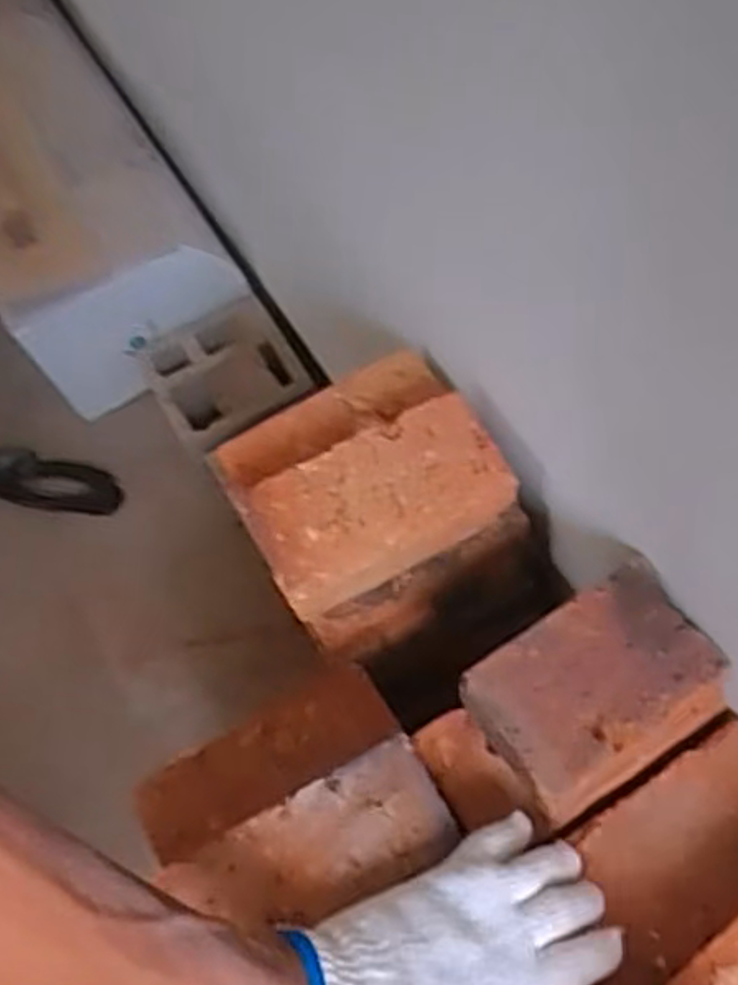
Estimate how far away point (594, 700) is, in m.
0.603
